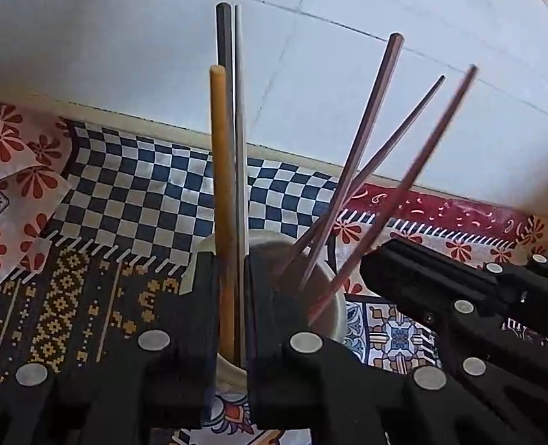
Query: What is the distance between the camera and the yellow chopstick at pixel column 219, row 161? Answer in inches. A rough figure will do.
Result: Roughly 5 inches from the viewpoint.
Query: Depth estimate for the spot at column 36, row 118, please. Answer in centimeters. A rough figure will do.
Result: 29 centimeters.
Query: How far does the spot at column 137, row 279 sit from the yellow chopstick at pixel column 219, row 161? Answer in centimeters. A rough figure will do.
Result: approx 19 centimeters
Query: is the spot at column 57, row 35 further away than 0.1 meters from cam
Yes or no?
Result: yes
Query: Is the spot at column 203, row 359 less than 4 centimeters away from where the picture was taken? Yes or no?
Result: no
